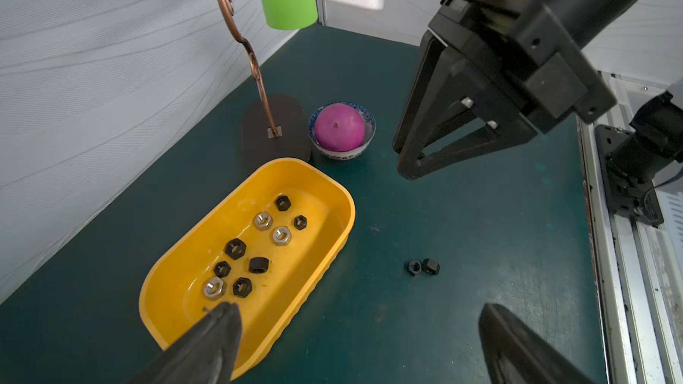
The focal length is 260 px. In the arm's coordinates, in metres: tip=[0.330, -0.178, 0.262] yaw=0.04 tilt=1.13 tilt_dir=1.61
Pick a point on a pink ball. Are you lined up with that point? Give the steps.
Pink ball: pixel (339, 127)
Going straight down, the gripper lands at: (360, 363)
Offset right in the image ≈ -0.033 m
Offset up in the image ≈ 0.280 m
Image right, in the arm's axes = (cos(yaw), sin(yaw)) = (cos(0.04), sin(0.04)) = (0.999, 0.040)
Image up, in the arm's axes = (-sin(yaw), cos(yaw)) = (-0.040, 0.999)
Move = offset right × image right + offset up × image up = -0.033 × (0.999, 0.040) + 0.280 × (-0.040, 0.999) = (-0.044, 0.278) m
Goal = tip + move = (0.330, -0.178) + (-0.044, 0.278) = (0.286, 0.100) m
Length of the move = √((-0.044)² + 0.278²) = 0.281 m
Lined up (within 0.02 m)? 0.281 ≥ 0.02, so no
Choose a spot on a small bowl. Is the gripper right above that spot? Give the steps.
Small bowl: pixel (343, 152)
Going straight down, the gripper lands at: (360, 363)
Offset right in the image ≈ -0.028 m
Offset up in the image ≈ 0.255 m
Image right, in the arm's axes = (cos(yaw), sin(yaw)) = (cos(0.04), sin(0.04)) = (0.999, 0.040)
Image up, in the arm's axes = (-sin(yaw), cos(yaw)) = (-0.040, 0.999)
Move = offset right × image right + offset up × image up = -0.028 × (0.999, 0.040) + 0.255 × (-0.040, 0.999) = (-0.038, 0.254) m
Goal = tip + move = (0.330, -0.178) + (-0.038, 0.254) = (0.292, 0.076) m
Length of the move = √((-0.038)² + 0.254²) = 0.257 m
Lined up (within 0.02 m)? 0.257 ≥ 0.02, so no
